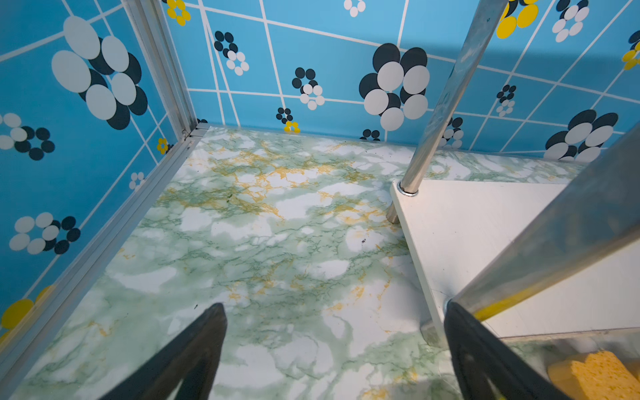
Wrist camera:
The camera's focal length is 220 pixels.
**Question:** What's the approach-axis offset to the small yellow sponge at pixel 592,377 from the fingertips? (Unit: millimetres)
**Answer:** 51 millimetres.

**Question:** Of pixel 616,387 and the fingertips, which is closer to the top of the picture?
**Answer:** The fingertips are closer to the top edge than pixel 616,387.

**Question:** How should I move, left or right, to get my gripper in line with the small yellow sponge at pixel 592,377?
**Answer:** Right for the small yellow sponge at pixel 592,377.

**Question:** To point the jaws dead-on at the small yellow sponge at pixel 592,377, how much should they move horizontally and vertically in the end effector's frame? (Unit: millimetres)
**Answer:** The gripper should go 251 millimetres to the right and 166 millimetres down.

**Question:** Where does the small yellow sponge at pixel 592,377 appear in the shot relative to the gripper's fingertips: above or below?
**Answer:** In the shot, the small yellow sponge at pixel 592,377 is below the gripper's fingertips.

